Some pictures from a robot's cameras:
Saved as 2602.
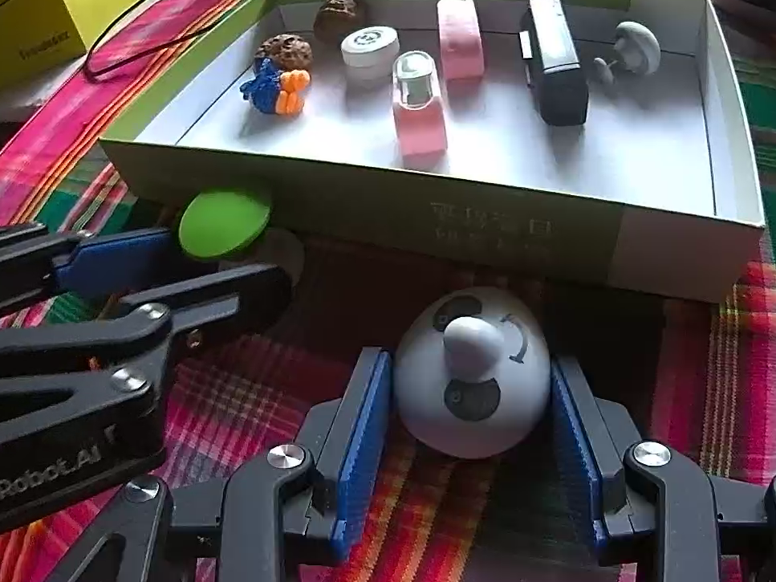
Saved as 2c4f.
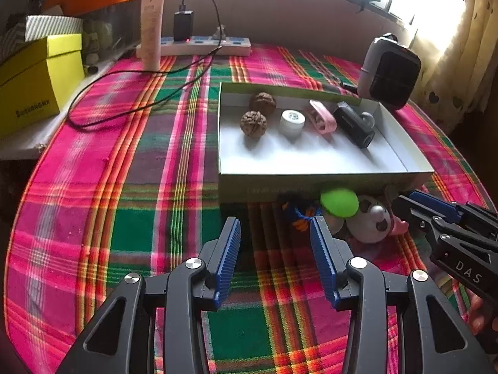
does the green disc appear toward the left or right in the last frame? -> right
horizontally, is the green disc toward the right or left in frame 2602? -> left
